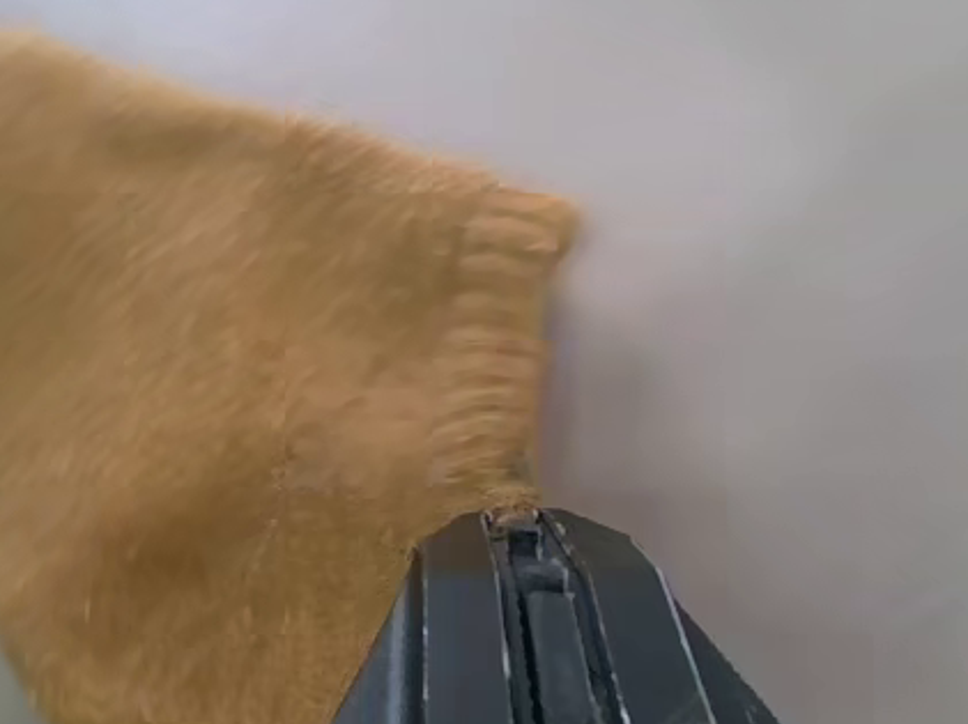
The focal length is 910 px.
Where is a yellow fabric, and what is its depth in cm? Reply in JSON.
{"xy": [205, 348], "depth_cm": 12.4}
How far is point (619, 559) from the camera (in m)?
0.079
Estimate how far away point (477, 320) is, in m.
0.114
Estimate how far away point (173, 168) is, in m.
0.139
